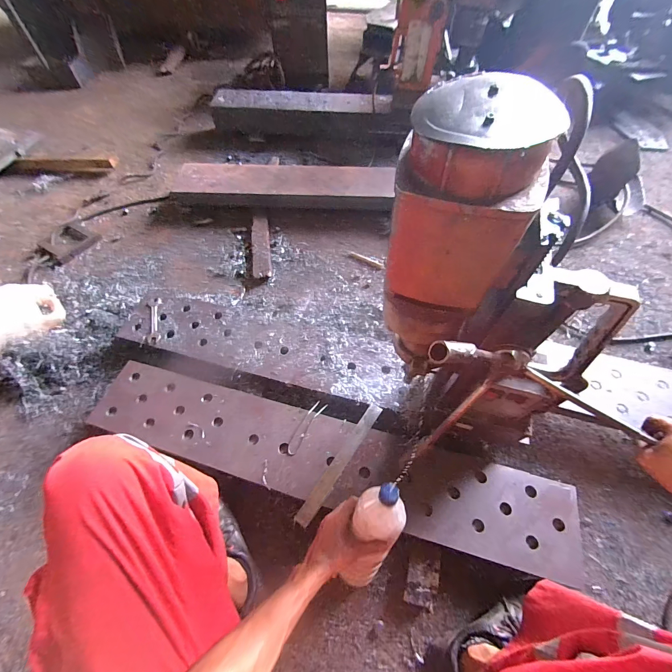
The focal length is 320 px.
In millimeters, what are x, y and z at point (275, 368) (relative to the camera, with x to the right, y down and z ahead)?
(-168, 89, 888)

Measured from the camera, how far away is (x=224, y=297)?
3.692 feet

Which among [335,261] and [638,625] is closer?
[638,625]

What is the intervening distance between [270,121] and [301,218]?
1.902 feet

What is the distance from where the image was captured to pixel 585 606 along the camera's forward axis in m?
0.461

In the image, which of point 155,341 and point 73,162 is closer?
point 155,341

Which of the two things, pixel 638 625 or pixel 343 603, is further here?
pixel 343 603

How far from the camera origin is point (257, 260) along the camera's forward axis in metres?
1.186

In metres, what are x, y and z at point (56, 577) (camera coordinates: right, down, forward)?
(-0.302, 0.261, 0.346)

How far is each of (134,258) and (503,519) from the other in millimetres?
1433

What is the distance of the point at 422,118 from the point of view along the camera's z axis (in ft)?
0.925

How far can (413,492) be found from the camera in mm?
712

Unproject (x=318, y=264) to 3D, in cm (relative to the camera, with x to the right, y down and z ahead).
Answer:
(-6.6, -27.1, 121.6)

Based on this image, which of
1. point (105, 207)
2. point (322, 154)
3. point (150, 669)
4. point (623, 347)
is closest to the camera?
point (150, 669)

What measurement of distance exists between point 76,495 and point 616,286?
0.682 meters

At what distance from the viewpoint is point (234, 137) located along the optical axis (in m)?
1.519

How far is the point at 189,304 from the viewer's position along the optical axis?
1.007 m

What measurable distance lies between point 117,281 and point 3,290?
0.990 ft

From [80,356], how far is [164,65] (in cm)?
209.6

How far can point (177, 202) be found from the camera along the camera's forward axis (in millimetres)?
1302

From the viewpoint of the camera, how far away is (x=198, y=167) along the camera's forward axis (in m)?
1.284

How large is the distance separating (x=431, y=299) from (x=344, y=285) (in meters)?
0.774

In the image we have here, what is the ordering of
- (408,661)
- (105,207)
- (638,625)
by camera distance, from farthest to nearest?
(105,207) > (408,661) > (638,625)
